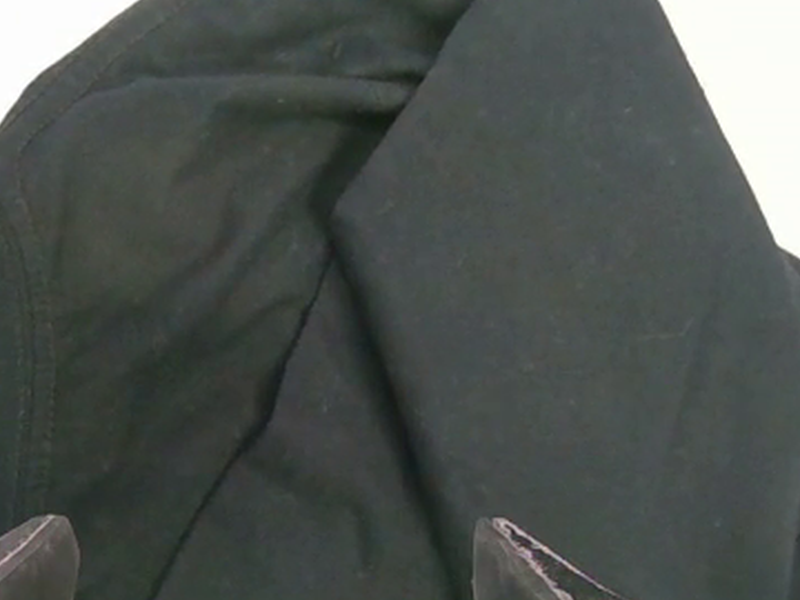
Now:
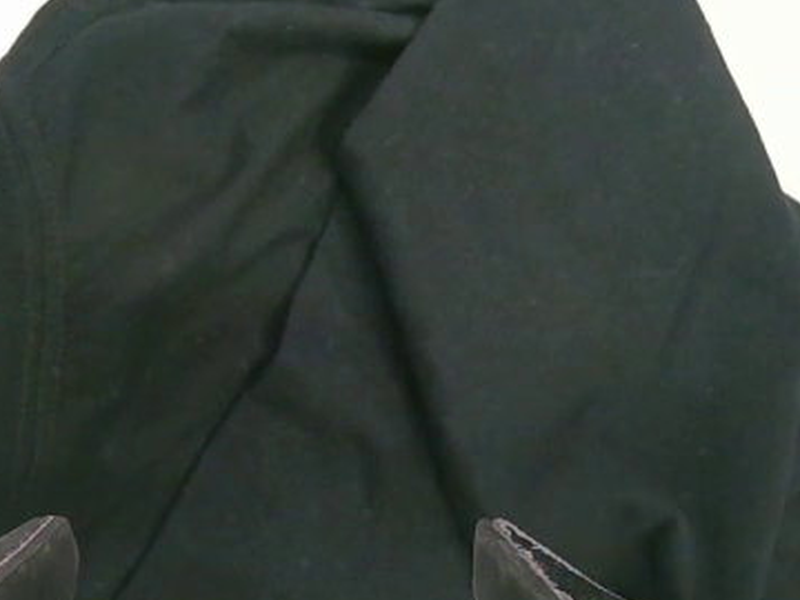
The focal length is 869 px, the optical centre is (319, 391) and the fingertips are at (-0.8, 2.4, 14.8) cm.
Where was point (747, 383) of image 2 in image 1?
[749, 439]
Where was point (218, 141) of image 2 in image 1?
[210, 211]
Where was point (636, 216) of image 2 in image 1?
[635, 279]
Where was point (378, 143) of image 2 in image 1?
[371, 210]
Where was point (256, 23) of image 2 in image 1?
[247, 94]
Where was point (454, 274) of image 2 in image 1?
[448, 339]
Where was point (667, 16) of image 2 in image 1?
[660, 81]
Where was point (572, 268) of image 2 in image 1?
[568, 331]
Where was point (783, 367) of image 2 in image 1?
[784, 422]
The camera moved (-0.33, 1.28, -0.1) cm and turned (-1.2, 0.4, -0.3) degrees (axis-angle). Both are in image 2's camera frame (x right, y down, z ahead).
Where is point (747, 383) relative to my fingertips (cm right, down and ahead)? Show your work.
In image 1: (749, 439)
Lens distortion: small
Corrected for the turn = (749, 439) rotated by (1.2, -0.4, 0.3) degrees = (741, 423)
Parallax in y = 423 - 383 = 40 px
Pixels from centre = 423 - 391 = 32 px
Depth = (focal length * move down - pixels from centre * move ahead) / parallax = (869 * 1.28 - 32 * (-0.1)) / 40 = (1112.32 - (-3.2)) / 40 = 1115.52 / 40 = 27.9 cm
Right of the camera = (x - centre x) * depth / focal length = (747 - 319) * 27.9 / 869 = 13.7 cm
Down from the camera = (y - centre y) * depth / focal length = (383 - 391) * 27.9 / 869 = -0.3 cm
From the fingertips = (right, down, depth) - fingertips = (13.7, -0.3, 27.9) - (-0.8, 2.4, 14.8) = (14.5, -2.7, 13.1) cm
Between the fingers? no
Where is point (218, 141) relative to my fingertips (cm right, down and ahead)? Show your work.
In image 1: (210, 211)
Lens distortion: small
Corrected for the turn = (210, 211) rotated by (1.2, -0.4, 0.3) degrees = (204, 191)
Parallax in y = 191 - 141 = 50 px
Pixels from centre = 191 - 391 = -200 px
Depth = (focal length * move down - pixels from centre * move ahead) / parallax = (869 * 1.28 - (-200) * (-0.1)) / 50 = (1112.32 - 20) / 50 = 1092.32 / 50 = 21.8 cm
Right of the camera = (x - centre x) * depth / focal length = (218 - 319) * 21.8 / 869 = -2.5 cm
Down from the camera = (y - centre y) * depth / focal length = (141 - 391) * 21.8 / 869 = -6.3 cm
From the fingertips = (right, down, depth) - fingertips = (-2.5, -6.3, 21.8) - (-0.8, 2.4, 14.8) = (-1.7, -8.7, 7.0) cm
Between the fingers? no
